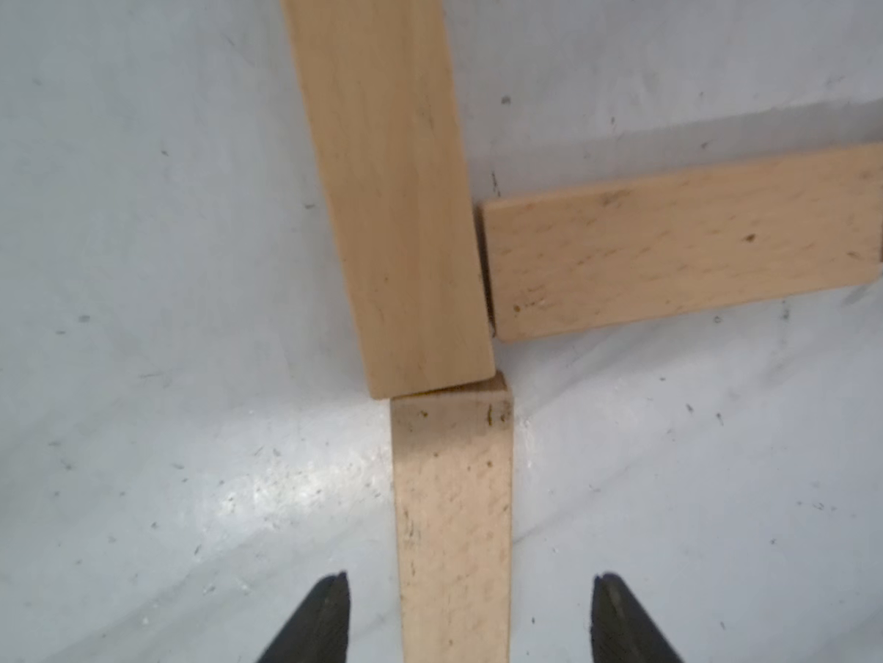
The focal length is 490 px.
gripper advance to level with the pale block ... 2.3 centimetres
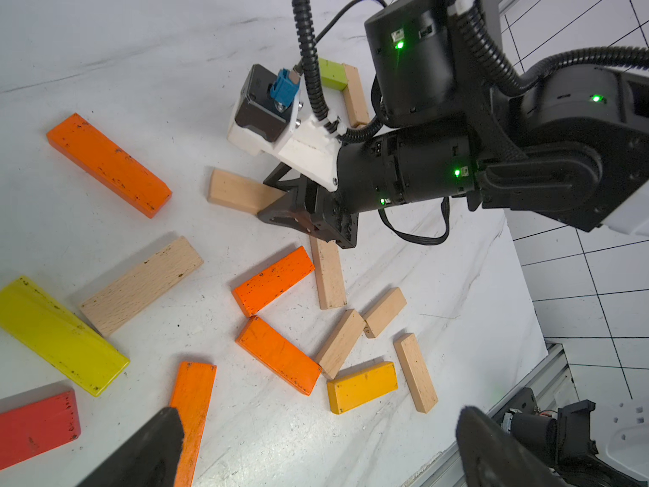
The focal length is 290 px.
gripper advance to level with the orange block @ [194, 398] ... 9.6 centimetres
